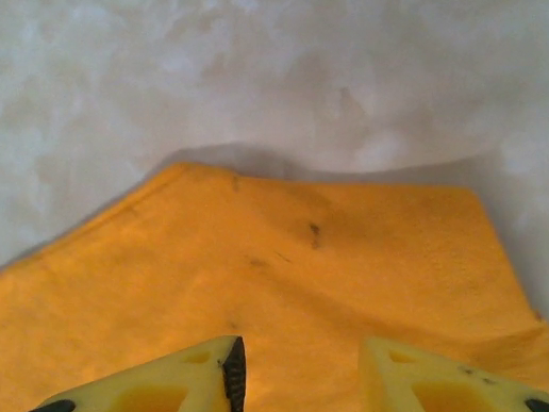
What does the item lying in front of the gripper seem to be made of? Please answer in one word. Fabric
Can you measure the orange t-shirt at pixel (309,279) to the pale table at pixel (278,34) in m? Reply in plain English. The estimated distance from the pale table at pixel (278,34) to the orange t-shirt at pixel (309,279) is 0.096 m.
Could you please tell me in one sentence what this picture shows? An orange piece of cloth with a few dark marks lies on a pale, mottled surface, with two yellow gripper fingers visible at the bottom edge.
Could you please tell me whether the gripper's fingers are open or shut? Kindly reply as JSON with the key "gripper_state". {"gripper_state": "open"}
